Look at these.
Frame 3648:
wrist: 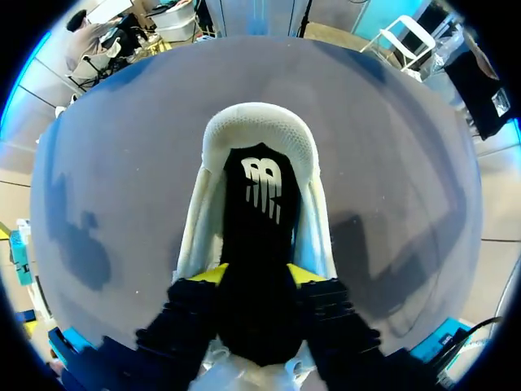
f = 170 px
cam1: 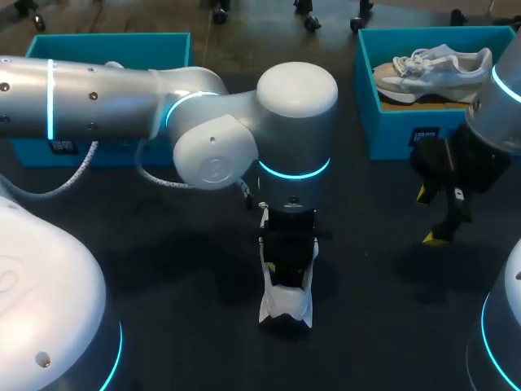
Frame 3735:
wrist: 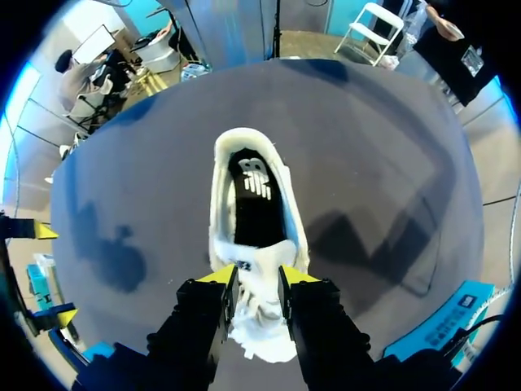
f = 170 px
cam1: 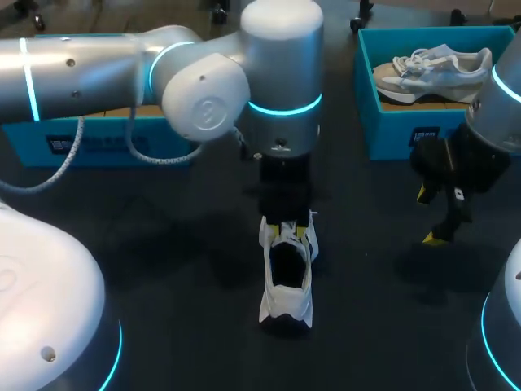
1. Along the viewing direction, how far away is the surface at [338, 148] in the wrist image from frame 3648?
The camera is 7.0in from the surface at [338, 148] in the wrist image from frame 3648.
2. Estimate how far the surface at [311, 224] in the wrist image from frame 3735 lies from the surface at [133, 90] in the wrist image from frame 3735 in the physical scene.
Around 89.1in.
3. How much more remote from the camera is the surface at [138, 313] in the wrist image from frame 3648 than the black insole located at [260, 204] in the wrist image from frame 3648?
Close to 1.2in.
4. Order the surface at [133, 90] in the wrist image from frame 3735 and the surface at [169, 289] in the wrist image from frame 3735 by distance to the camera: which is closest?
Should be the surface at [169, 289] in the wrist image from frame 3735.
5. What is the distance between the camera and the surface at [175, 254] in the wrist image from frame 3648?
Around 6.6in.
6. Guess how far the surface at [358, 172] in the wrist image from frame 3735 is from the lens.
Its depth is about 9.2in.
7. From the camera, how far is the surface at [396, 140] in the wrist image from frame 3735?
9.3in, roughly.
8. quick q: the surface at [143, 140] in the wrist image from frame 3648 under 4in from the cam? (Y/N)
N
